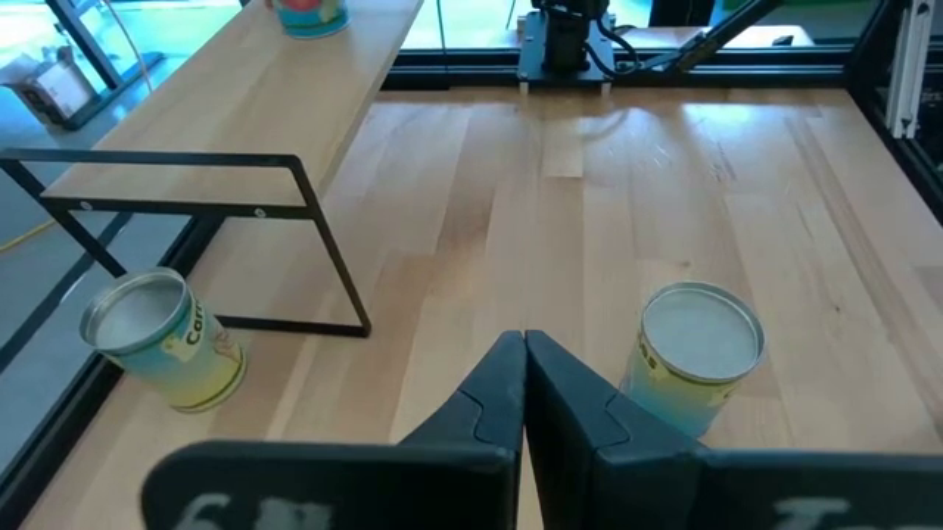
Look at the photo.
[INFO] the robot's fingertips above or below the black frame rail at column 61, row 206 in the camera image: below
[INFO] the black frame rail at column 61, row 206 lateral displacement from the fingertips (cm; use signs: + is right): -29.7
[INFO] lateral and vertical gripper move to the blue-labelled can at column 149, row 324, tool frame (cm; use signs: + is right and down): [-23.2, 8.9]
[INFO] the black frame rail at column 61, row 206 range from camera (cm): 32.5
